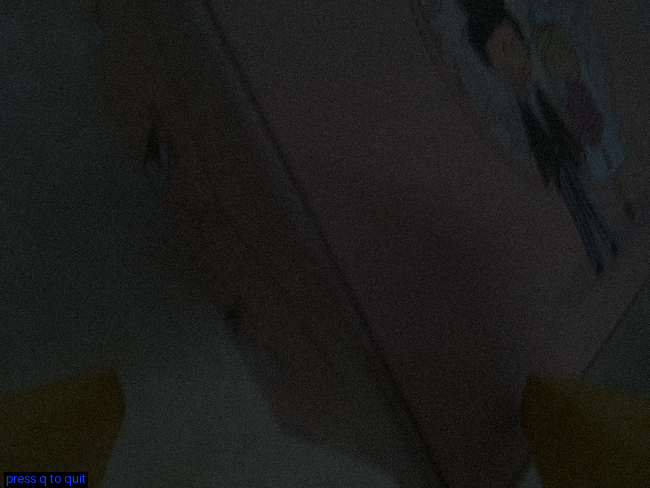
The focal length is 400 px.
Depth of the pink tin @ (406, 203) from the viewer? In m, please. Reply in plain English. The pink tin @ (406, 203) sits about 0.09 metres away.
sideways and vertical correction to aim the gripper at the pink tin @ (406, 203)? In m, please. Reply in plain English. Roughly 0.02 metres to the right and 0.04 metres up.
